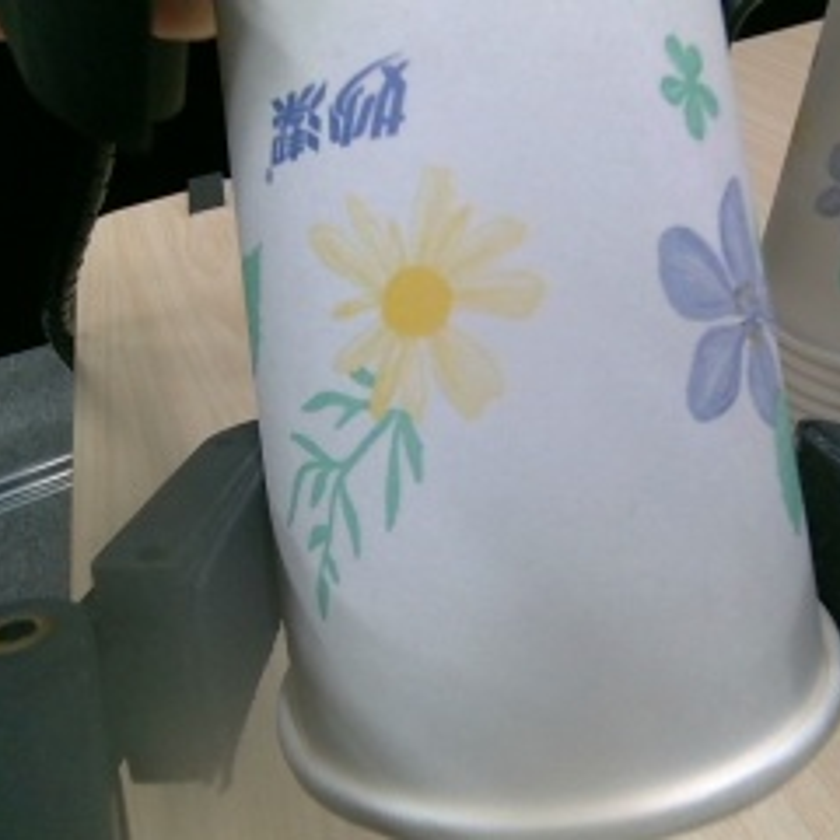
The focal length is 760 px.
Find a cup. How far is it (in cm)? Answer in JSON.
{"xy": [565, 677], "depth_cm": 5.6}
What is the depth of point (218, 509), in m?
0.068
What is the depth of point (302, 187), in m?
0.060
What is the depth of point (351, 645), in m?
0.061
